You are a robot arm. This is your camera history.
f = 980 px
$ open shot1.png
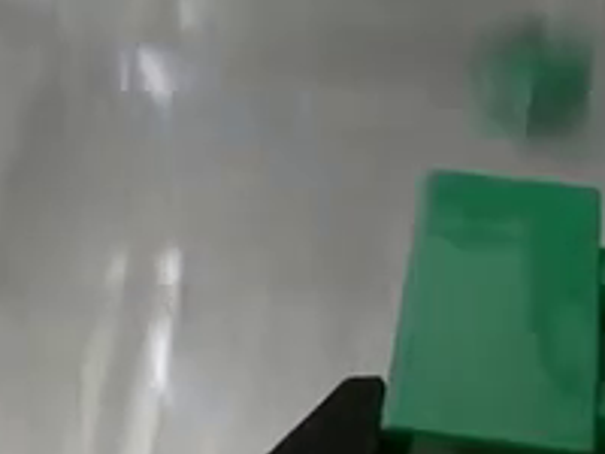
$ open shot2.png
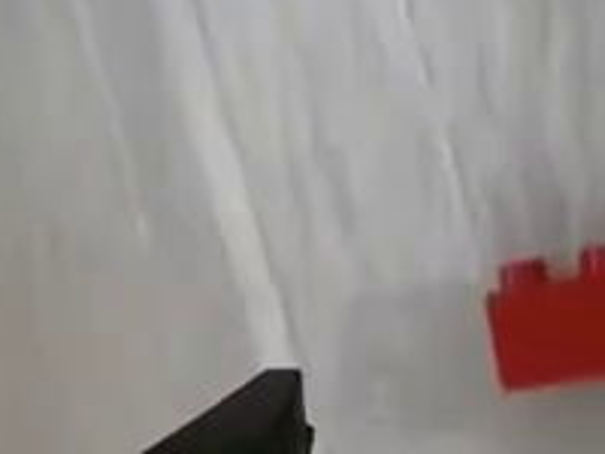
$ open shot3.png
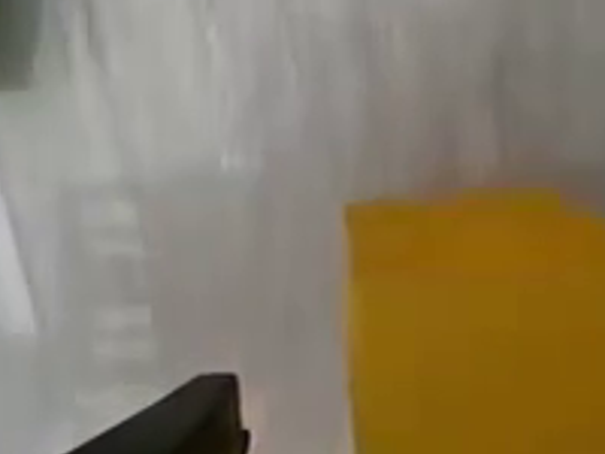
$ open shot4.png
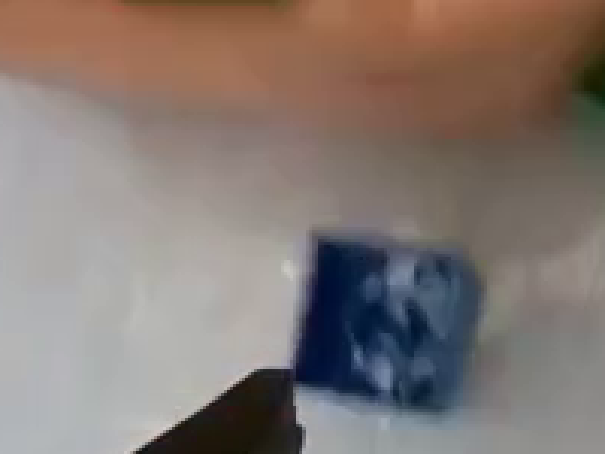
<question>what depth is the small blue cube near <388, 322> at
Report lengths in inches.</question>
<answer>I'd estimate 7.6 inches.</answer>
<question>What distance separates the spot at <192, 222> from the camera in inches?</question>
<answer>That's 9.2 inches.</answer>
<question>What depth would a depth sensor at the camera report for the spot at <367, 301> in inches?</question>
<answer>The camera is 7.7 inches from the spot at <367, 301>.</answer>
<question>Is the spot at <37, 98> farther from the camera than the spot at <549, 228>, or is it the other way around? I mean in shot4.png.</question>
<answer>Farther: the spot at <37, 98></answer>
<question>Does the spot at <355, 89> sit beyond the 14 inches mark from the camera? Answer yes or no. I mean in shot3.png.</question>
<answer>No</answer>
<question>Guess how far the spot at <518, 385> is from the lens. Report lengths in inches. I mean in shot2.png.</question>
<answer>The spot at <518, 385> sits about 7.4 inches away.</answer>
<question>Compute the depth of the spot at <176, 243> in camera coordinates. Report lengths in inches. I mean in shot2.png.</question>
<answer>About 9.1 inches.</answer>
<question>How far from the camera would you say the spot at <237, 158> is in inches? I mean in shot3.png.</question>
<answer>6.1 inches, roughly.</answer>
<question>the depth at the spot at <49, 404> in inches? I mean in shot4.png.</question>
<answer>I'd say 9.4 inches.</answer>
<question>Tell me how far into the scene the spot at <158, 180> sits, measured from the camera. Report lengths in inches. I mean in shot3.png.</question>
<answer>I'd say 6.1 inches.</answer>
